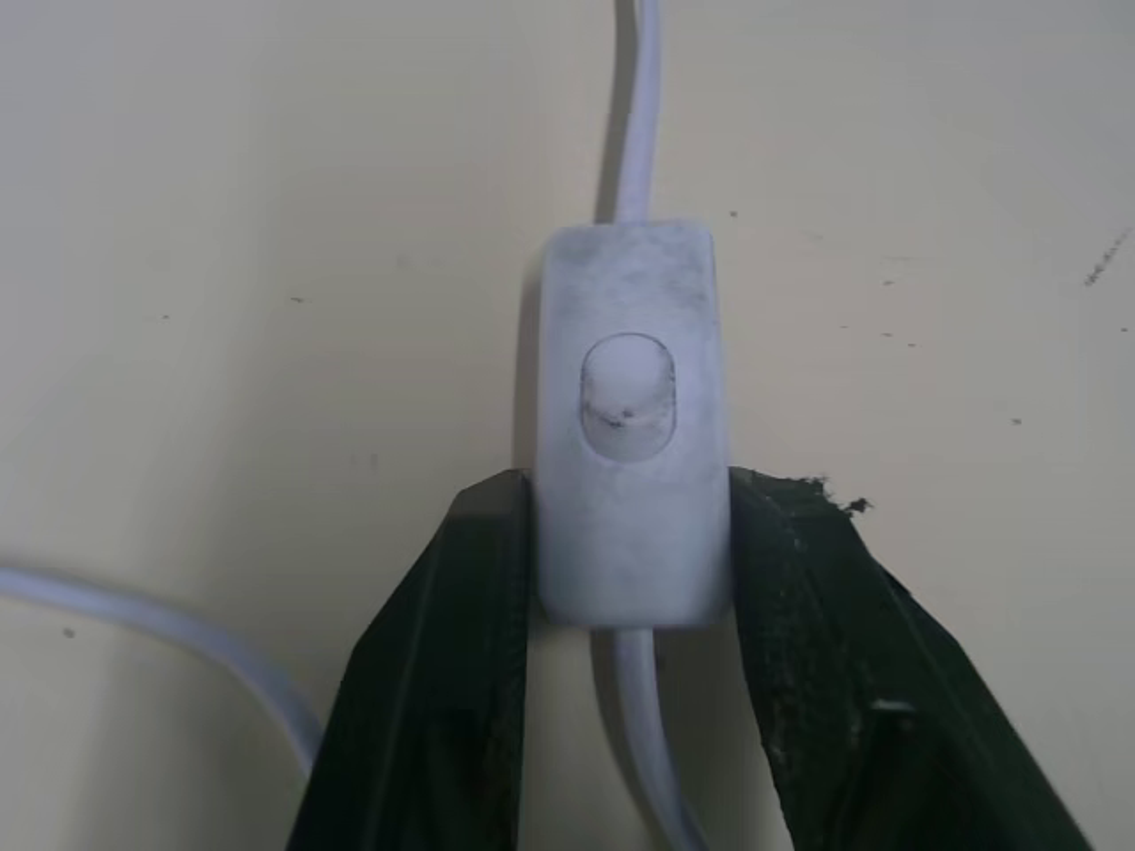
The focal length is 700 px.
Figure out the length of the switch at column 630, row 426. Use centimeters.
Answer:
About 1.7 cm.
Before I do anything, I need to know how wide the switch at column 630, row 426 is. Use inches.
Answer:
About 0.5 in.
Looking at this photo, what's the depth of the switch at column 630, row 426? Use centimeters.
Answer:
About 8.9 cm.
